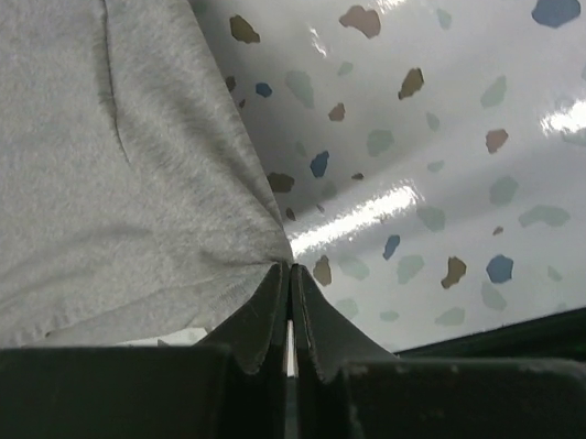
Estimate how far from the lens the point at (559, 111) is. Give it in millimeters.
174
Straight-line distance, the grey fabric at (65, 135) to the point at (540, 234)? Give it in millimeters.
296
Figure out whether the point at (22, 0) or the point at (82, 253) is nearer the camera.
point at (22, 0)
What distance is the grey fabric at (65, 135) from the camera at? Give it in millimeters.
298
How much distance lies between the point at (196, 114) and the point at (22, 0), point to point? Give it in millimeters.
148
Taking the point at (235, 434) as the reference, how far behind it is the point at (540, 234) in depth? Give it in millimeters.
153
